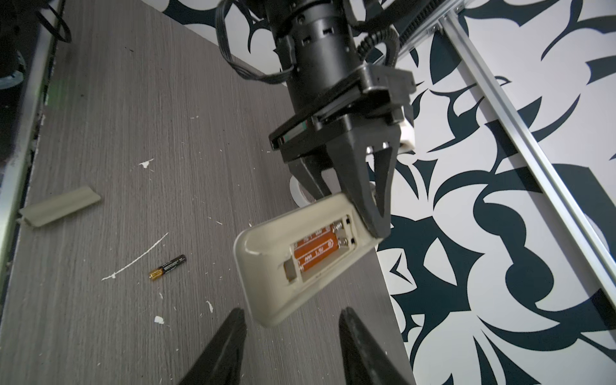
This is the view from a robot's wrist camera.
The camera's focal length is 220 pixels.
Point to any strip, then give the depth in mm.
(60, 206), 232 millimeters
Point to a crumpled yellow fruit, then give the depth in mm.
Crumpled yellow fruit not visible.
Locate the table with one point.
(116, 133)
